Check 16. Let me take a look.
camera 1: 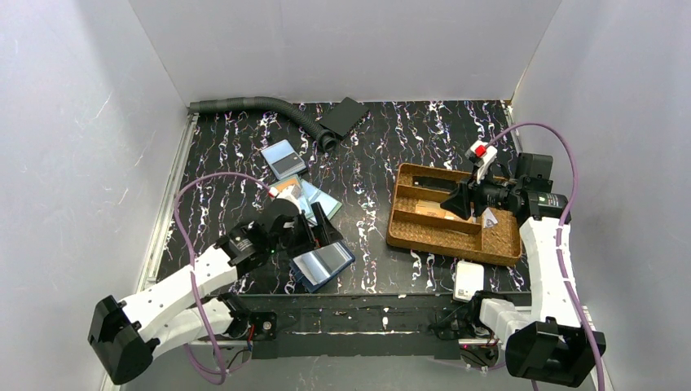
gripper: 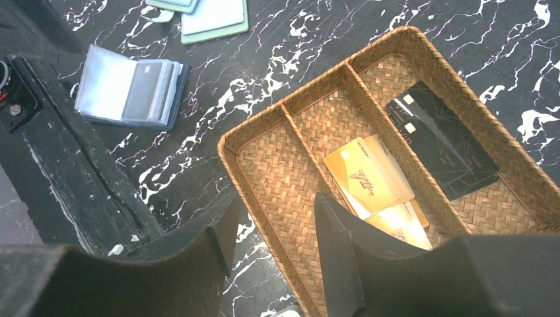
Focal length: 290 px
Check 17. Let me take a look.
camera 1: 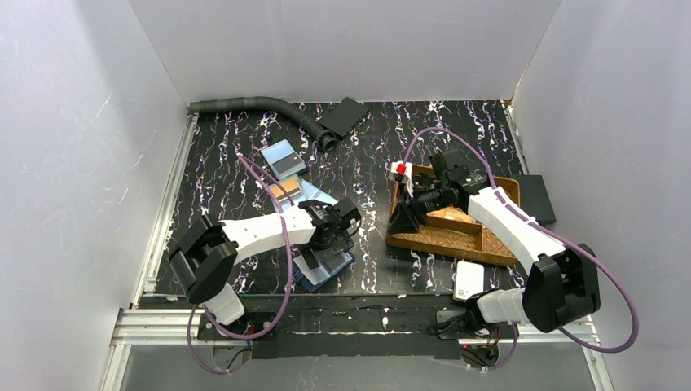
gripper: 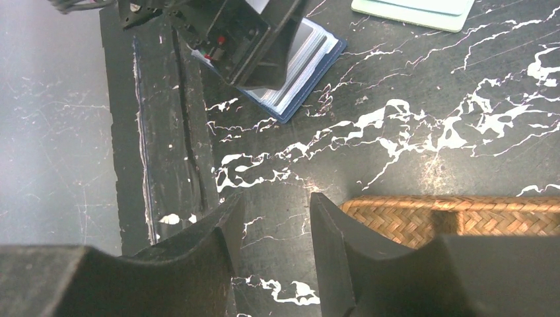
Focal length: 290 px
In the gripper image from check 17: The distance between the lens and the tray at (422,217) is 24.7 cm.
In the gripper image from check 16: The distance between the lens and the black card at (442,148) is 32.1 cm.
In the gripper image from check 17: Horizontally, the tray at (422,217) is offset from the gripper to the right.
